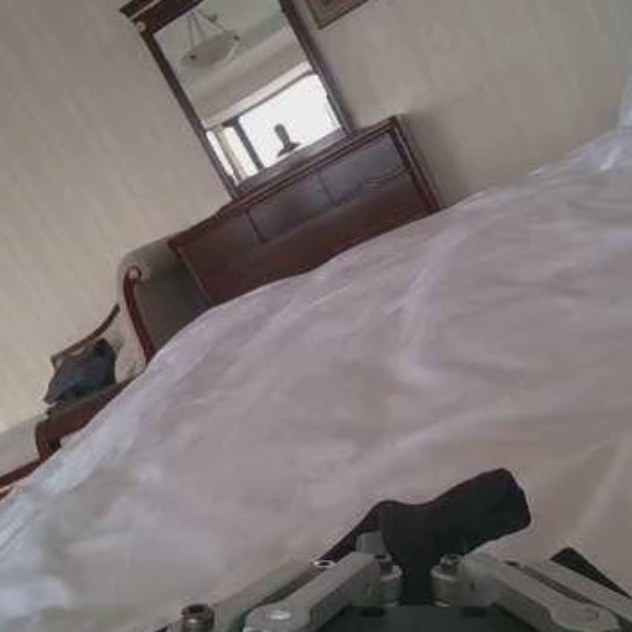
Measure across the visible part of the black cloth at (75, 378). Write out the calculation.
True size ≈ 40.2 cm
Edges: (45, 396), (115, 356)
Size in pixels = √((115 − 45)² + (396 − 356)²) = 81 px
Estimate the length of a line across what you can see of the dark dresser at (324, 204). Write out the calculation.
True size ≈ 110.9 cm
Edges: (188, 268), (416, 162)
Size in pixels = √((416 − 188)² + (268 − 162)²) = 251 px
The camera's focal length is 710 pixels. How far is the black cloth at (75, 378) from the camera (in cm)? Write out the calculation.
Depth = focal length × true size / size in pixels = 710 × 40.2 / 81 = 352.4 cm
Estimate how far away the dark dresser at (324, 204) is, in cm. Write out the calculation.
Depth = focal length × true size / size in pixels = 710 × 110.9 / 251 = 313.7 cm
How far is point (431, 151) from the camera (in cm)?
331.1
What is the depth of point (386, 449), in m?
0.49
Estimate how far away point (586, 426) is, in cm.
39.2
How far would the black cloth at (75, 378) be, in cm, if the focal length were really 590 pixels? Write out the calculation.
Depth = focal length × true size / size in pixels = 590 × 40.2 / 81 = 292.8 cm
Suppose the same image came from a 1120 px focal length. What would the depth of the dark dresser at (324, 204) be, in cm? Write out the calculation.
Depth = focal length × true size / size in pixels = 1120 × 110.9 / 251 = 494.9 cm
